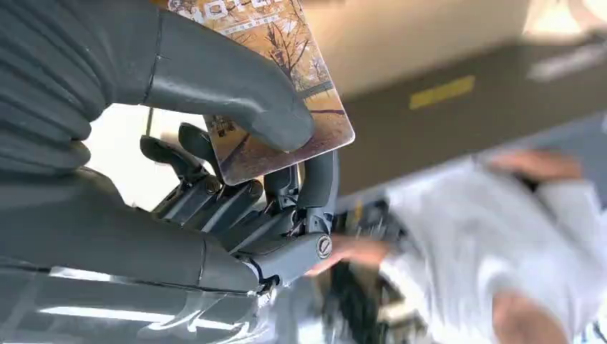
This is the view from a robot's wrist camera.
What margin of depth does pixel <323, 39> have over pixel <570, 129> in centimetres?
14.9 cm
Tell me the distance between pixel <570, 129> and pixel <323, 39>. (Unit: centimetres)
27.1 cm
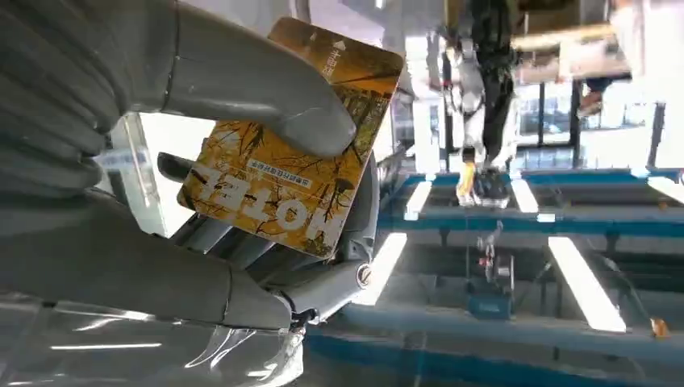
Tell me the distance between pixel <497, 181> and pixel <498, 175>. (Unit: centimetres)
3.4 cm
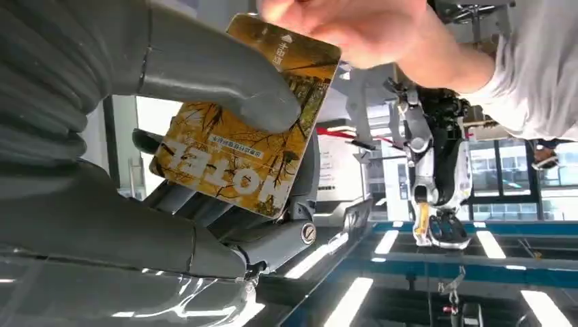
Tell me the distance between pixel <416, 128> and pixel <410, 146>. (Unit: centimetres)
10.3 cm
